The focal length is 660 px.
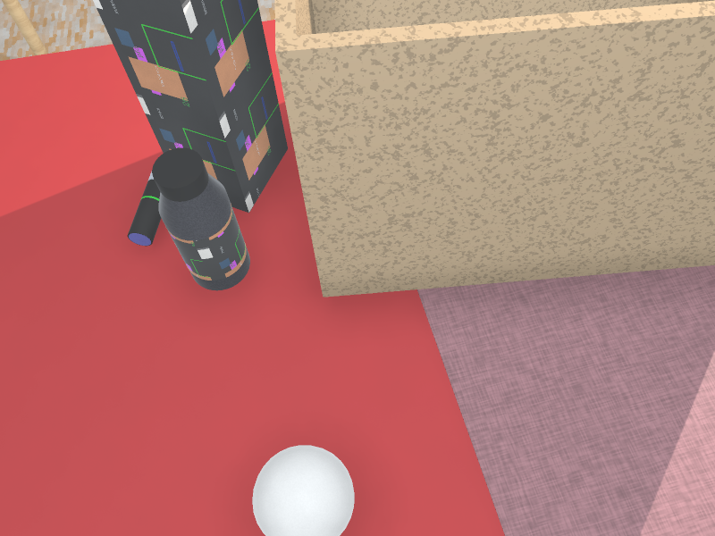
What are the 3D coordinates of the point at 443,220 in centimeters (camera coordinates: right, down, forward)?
(5.1, -2.8, 39.0)

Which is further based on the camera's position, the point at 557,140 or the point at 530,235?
the point at 530,235

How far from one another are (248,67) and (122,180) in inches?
6.40

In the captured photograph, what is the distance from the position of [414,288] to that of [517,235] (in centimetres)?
8.6

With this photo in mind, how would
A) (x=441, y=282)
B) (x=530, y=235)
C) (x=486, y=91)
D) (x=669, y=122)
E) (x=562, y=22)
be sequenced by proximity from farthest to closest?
1. (x=441, y=282)
2. (x=530, y=235)
3. (x=669, y=122)
4. (x=486, y=91)
5. (x=562, y=22)

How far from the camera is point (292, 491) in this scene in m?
0.344

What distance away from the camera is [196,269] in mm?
447

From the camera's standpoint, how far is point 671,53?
288 mm

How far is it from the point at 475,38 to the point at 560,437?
25.2cm

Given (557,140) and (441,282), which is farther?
(441,282)

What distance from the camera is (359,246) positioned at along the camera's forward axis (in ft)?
1.339

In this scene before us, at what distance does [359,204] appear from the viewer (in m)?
0.370

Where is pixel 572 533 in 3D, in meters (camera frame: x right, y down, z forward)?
(0.123, 0.153, 0.379)

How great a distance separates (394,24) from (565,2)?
0.128 meters

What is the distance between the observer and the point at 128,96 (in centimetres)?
57.0

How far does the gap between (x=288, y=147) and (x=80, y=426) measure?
257 millimetres

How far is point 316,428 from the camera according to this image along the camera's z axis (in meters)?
0.418

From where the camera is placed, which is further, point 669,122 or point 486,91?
point 669,122

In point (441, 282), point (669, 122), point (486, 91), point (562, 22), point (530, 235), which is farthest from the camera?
point (441, 282)

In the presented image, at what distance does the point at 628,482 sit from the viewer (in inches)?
15.44

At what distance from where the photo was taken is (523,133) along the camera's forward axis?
328 millimetres

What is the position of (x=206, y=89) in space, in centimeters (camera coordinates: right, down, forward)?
(-8.9, -10.6, 39.2)

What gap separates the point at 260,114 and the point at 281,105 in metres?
0.096
